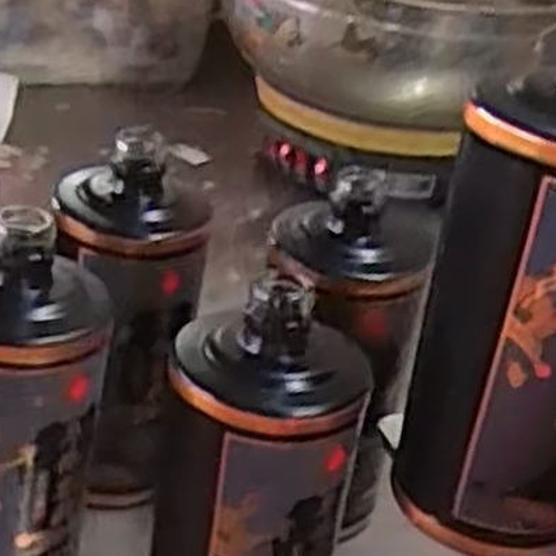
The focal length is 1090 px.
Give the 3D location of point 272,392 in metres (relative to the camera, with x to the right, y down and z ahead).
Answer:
(-0.002, 0.043, 0.404)

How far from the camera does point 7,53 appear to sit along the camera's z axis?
3.555 ft

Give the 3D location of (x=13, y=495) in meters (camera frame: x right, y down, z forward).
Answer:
(-0.109, 0.090, 0.441)

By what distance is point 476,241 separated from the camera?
0.388 m

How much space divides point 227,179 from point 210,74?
0.180 m

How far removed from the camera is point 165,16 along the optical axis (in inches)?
41.94

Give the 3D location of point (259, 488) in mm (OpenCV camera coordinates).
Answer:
(-7, 80, 411)

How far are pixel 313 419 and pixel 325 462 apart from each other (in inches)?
0.82

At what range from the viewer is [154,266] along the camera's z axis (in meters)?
0.516

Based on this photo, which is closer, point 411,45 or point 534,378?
point 534,378

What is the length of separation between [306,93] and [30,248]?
1.646ft

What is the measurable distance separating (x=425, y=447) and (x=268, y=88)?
0.535 m

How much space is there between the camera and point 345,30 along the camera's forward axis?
0.822 meters

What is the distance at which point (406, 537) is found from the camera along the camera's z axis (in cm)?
59.0

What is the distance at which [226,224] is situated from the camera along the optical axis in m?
0.887

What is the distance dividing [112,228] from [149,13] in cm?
59.1

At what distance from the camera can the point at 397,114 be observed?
0.904 m

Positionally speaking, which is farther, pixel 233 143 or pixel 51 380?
pixel 233 143

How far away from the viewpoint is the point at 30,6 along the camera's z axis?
103.0cm

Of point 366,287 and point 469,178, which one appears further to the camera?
point 366,287

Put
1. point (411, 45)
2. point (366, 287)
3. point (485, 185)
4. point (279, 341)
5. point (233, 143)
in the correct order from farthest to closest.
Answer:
point (233, 143) → point (411, 45) → point (366, 287) → point (279, 341) → point (485, 185)

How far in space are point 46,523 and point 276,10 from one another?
51.2 centimetres

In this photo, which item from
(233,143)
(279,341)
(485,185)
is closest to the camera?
(485,185)
